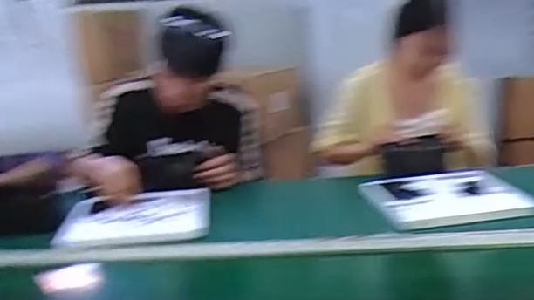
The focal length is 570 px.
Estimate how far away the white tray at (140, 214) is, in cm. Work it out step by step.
Endpoints: (60, 225), (210, 213)
Real span ≈ 32.9 cm
Apparent span = √((210 - 60)² + (225 - 213)²) = 150 px
Distance = focal length × real span / apparent span = 570 × 32.9 / 150 = 125.0 cm
